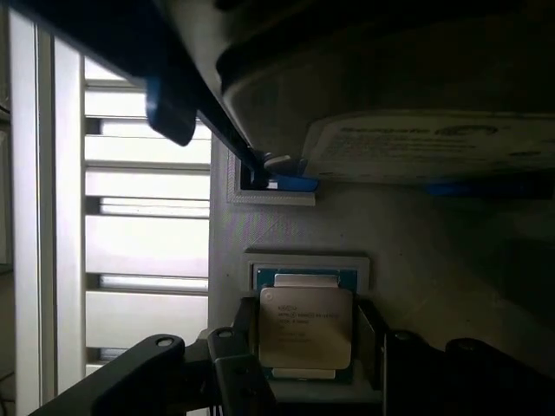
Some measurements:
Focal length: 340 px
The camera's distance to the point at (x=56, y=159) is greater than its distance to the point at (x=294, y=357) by 2.5 cm.
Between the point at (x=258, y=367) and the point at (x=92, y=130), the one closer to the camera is the point at (x=258, y=367).
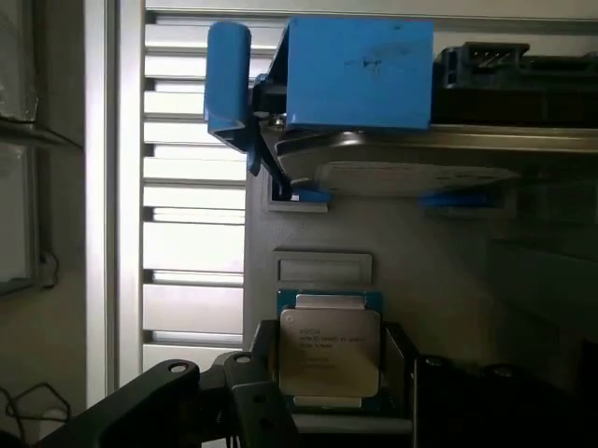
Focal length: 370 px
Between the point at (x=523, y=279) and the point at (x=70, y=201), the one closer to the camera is the point at (x=523, y=279).
